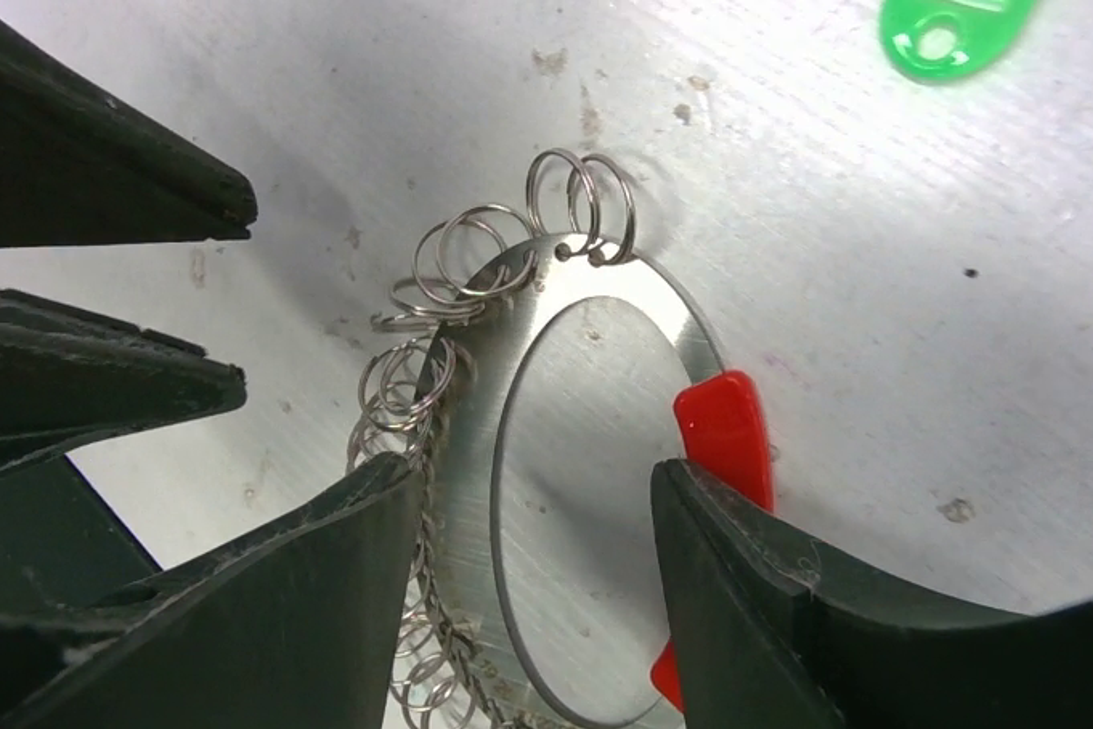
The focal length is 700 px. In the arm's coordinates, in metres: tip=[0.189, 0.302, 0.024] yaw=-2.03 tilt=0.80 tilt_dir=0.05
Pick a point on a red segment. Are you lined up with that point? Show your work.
Red segment: pixel (723, 426)
Spot straight below the gripper: (570, 447)
Gap right in the picture ≈ 0.036 m
Gap up in the picture ≈ 0.010 m
Picture right, in the arm's axes = (cos(yaw), sin(yaw)) = (cos(-2.03), sin(-2.03)) = (-0.443, -0.896)
Picture up, in the arm's axes = (-sin(yaw), cos(yaw)) = (0.896, -0.443)
Move = gap right × picture right + gap up × picture up = 0.036 × (-0.443, -0.896) + 0.010 × (0.896, -0.443) = (-0.007, -0.037) m
Target = tip + move = (0.189, 0.302) + (-0.007, -0.037) = (0.182, 0.265) m
Length of the move = √((-0.007)² + (-0.037)²) = 0.038 m
Lined up (within 0.02 m)? 0.038 ≥ 0.02, so no
